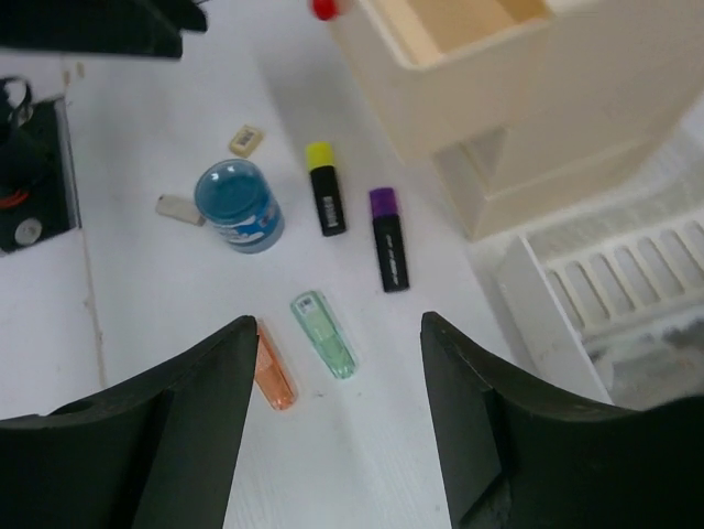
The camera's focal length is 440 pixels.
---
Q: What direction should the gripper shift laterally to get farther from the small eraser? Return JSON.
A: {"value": "right"}
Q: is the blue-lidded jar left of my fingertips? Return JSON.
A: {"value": true}
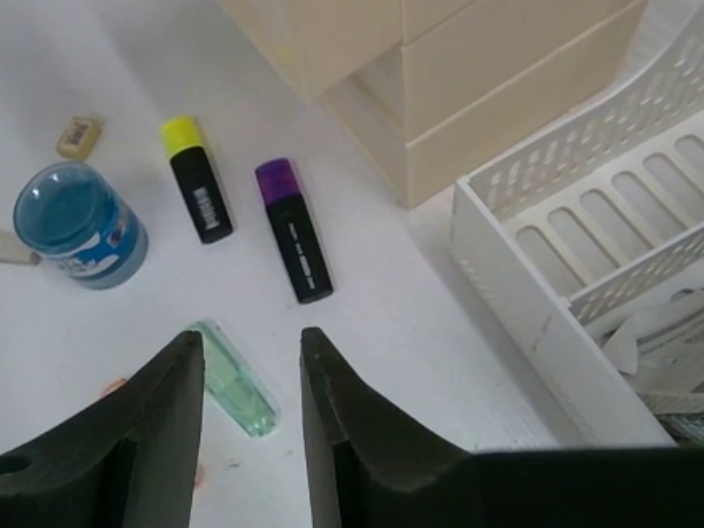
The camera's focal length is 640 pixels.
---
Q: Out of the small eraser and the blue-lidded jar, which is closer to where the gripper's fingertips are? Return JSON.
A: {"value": "blue-lidded jar"}
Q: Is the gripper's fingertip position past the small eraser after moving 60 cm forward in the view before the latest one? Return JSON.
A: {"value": true}
